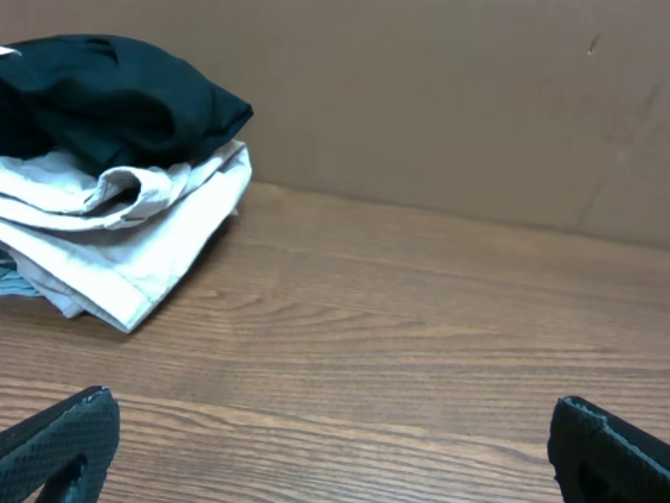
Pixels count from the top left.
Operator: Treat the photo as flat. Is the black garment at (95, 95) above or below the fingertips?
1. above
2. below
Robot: 1
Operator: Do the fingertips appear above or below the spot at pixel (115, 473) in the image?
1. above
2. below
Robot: 1
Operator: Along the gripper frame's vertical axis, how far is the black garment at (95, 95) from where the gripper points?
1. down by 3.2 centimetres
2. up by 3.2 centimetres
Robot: 2
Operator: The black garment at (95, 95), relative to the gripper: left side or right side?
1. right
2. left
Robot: 2
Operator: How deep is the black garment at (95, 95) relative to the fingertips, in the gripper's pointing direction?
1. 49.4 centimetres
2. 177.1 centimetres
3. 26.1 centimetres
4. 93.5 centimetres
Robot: 3
